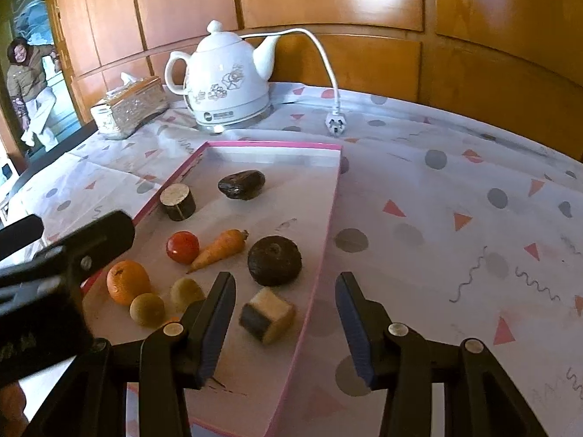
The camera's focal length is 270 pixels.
Suppose the dark round fruit at (274, 260) is to be moved into the orange at (127, 278)'s column of the photo. Is the needed shift toward the left? yes
Is it untrue that the dark round fruit at (274, 260) is not right of the orange at (127, 278)? yes
Would the carrot at (228, 243) need a longer hook than the white kettle at (224, 90) to pull it in to the camera? no
If a depth image from this camera shows near things brighter, would the orange at (127, 278) appear darker than the white kettle at (224, 90)? no
A graduated filter darkens the photo progressively toward its bottom edge. Which of the orange at (127, 278) or the white kettle at (224, 90) gets darkened more? the orange
Sorting the white kettle at (224, 90) and the orange at (127, 278) by pixel row counted from the top, largest first, which ends up first in the list: the orange at (127, 278) or the white kettle at (224, 90)? the orange
